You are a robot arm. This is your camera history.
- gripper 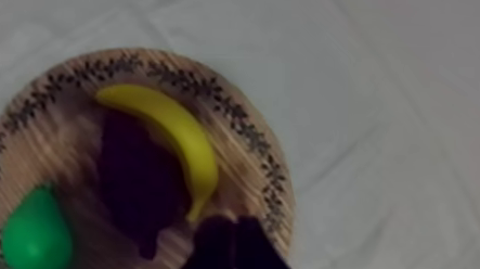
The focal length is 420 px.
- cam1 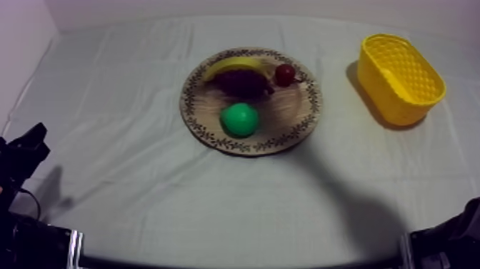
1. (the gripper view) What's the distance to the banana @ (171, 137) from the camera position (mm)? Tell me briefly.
Roughly 363 millimeters.
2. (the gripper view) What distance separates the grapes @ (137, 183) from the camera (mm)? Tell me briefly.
Depth: 334 millimeters.
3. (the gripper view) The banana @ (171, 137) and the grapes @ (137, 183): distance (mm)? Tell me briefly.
Close to 54 millimeters.
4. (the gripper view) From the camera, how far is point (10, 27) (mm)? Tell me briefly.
Depth: 373 millimeters.
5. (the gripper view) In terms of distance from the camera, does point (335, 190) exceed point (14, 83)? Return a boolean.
true
